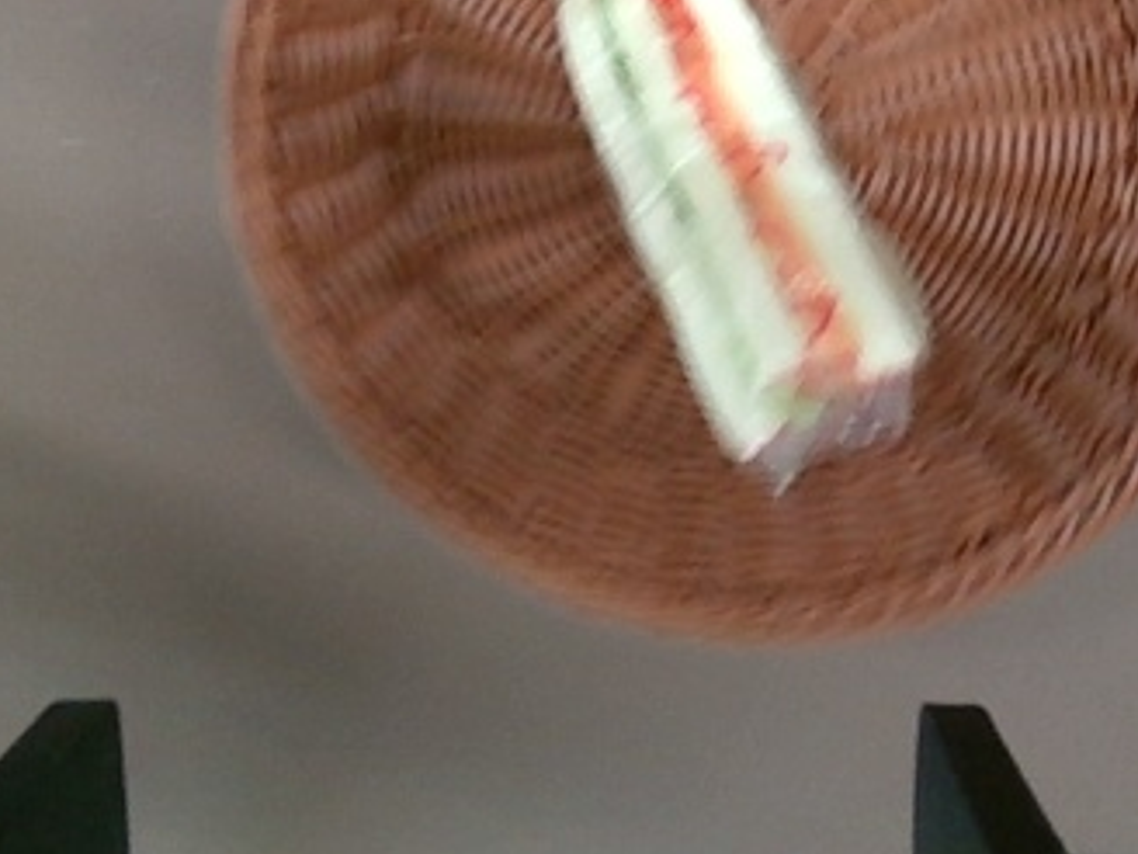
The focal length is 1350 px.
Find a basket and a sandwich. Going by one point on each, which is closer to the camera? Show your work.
Basket: pixel (379, 275), depth ≈ 41.1 cm
Sandwich: pixel (740, 206), depth ≈ 31.1 cm
Comparison: 31.1 < 41.1
Answer: sandwich
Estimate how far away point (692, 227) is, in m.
0.315
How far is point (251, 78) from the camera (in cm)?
36.8
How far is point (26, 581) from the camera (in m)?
0.488
